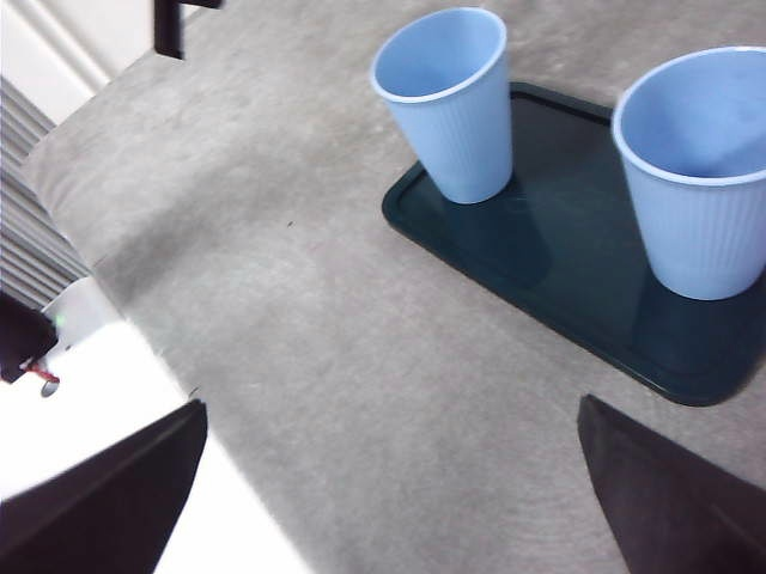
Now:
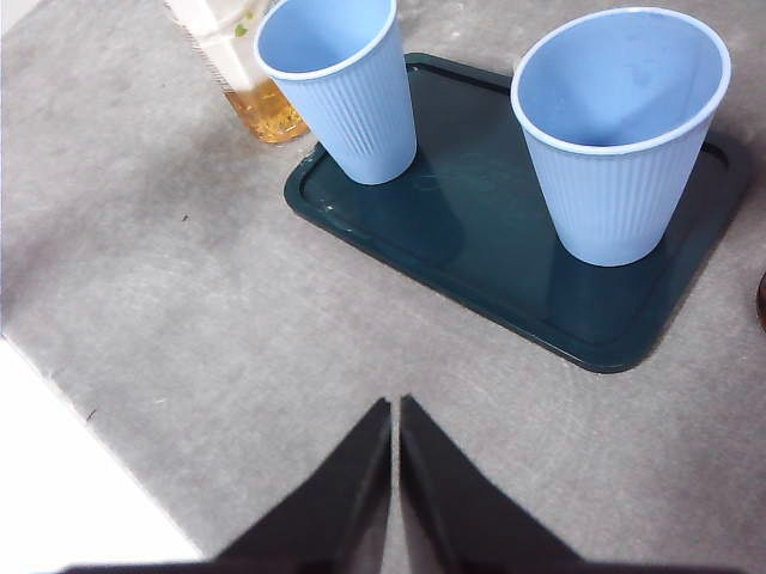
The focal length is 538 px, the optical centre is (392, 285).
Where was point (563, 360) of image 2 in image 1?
[646, 388]
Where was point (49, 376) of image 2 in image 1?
[160, 353]
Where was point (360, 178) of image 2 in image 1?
[455, 197]
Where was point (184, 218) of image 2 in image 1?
[289, 223]
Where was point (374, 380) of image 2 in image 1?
[452, 388]
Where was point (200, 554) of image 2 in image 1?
[279, 529]
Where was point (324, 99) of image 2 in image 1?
[430, 122]
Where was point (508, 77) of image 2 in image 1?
[608, 108]
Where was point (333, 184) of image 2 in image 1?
[428, 201]
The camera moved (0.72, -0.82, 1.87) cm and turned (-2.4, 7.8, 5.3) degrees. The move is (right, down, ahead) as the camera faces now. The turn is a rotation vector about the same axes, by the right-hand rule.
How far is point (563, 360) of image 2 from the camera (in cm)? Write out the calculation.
Same point in image 1: (646, 388)
Lens distortion: small
Corrected for the turn = (646, 388) rotated by (2.4, -7.8, -5.3) degrees = (567, 341)
Shift in y = 341 - 360 = -19 px
Pixels from centre = 341 - 285 = 56 px
Depth = (focal length × move down - pixels from centre × move ahead) / shift = (538 × (-0.82) - 56 × 1.87) / (-19) = (-441.16 - 104.72) / (-19) = -545.88 / (-19) = 28.7 cm
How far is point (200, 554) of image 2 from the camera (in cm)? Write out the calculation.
Same point in image 1: (279, 529)
Lens distortion: small
Corrected for the turn = (279, 529) rotated by (2.4, -7.8, -5.3) degrees = (226, 523)
Shift in y = 523 - 554 = -31 px
Pixels from centre = 523 - 285 = 238 px
Depth = (focal length × move down - pixels from centre × move ahead) / shift = (538 × (-0.82) - 238 × 1.87) / (-31) = (-441.16 - 445.06) / (-31) = -886.22 / (-31) = 28.6 cm
